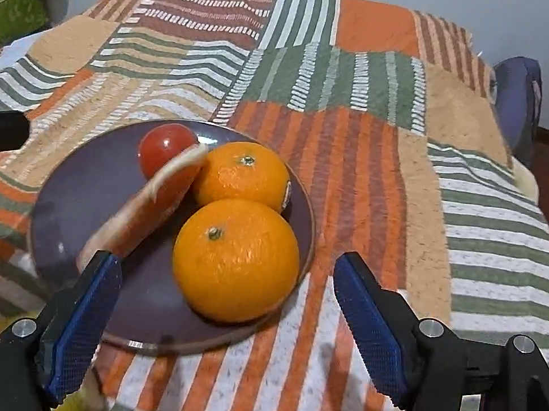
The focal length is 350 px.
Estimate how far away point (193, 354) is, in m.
0.17
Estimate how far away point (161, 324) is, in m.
0.18
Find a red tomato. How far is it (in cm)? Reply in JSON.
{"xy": [171, 139], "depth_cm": 24.1}
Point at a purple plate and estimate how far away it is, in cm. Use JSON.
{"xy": [98, 177], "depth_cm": 25.9}
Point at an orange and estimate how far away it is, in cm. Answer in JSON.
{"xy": [234, 251], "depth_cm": 16.2}
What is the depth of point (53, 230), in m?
0.22
